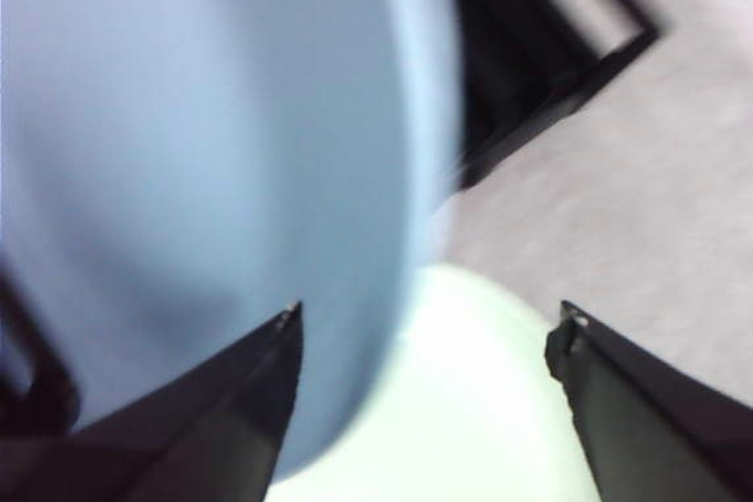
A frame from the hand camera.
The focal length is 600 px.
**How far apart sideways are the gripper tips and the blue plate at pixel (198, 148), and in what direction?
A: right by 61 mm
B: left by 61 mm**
B

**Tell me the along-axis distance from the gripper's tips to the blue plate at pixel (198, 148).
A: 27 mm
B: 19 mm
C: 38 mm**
C

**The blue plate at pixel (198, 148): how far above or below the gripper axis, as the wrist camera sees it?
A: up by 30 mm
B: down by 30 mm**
A

